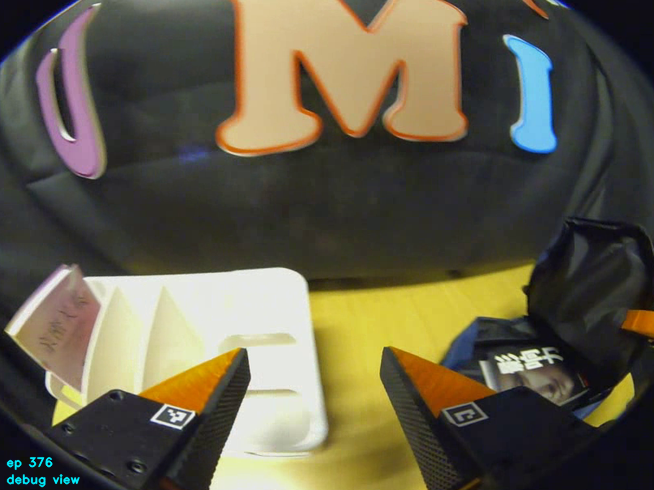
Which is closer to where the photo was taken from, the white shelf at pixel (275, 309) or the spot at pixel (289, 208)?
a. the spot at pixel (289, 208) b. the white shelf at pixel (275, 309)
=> b.
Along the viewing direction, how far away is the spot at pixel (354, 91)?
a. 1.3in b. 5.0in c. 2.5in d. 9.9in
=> d.
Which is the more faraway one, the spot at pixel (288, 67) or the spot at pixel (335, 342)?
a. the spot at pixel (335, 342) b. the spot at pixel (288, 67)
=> a.
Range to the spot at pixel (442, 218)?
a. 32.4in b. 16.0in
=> b.
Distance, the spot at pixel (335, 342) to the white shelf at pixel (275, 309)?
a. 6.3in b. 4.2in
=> a.
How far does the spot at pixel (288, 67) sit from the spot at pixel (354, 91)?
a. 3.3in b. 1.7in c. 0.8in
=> a.
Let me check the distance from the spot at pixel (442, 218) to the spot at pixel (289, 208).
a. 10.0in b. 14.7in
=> a.
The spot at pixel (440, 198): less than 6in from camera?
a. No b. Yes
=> a.
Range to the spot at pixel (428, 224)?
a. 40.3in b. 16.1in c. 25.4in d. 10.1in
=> b.
